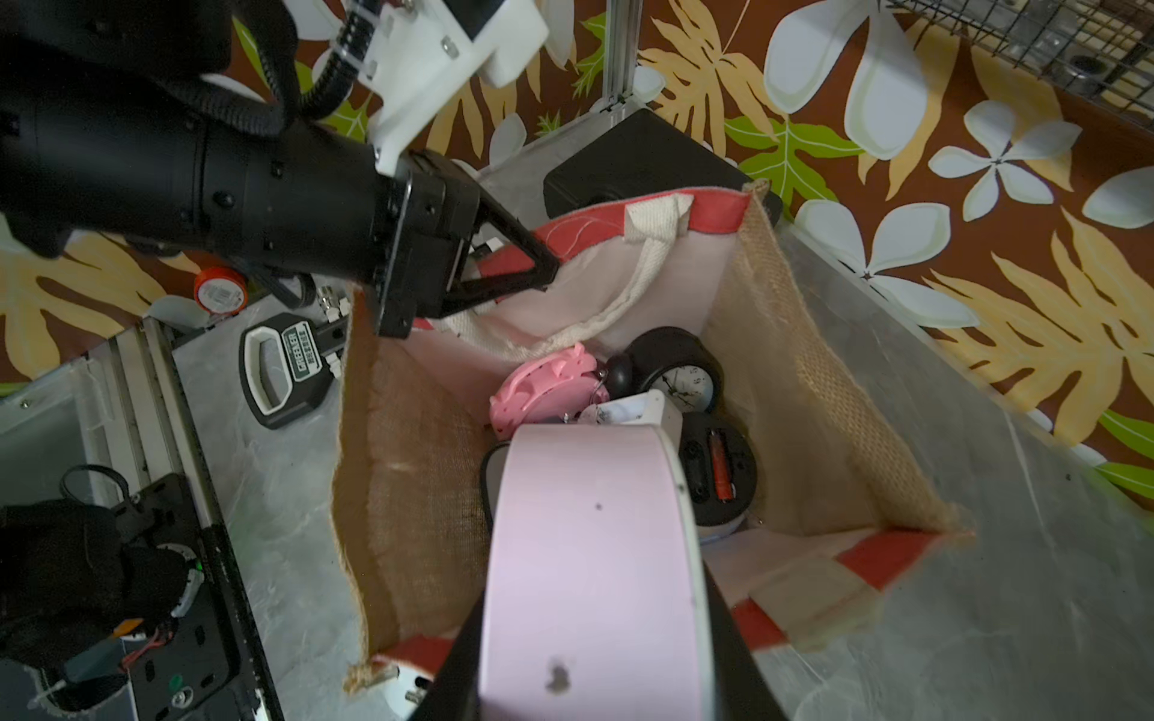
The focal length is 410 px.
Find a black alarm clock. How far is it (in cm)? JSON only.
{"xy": [667, 362], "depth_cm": 34.1}
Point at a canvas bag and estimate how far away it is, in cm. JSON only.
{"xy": [723, 266], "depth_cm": 27.4}
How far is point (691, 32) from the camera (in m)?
0.545
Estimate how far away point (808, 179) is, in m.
0.517
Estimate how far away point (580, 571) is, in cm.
7.0
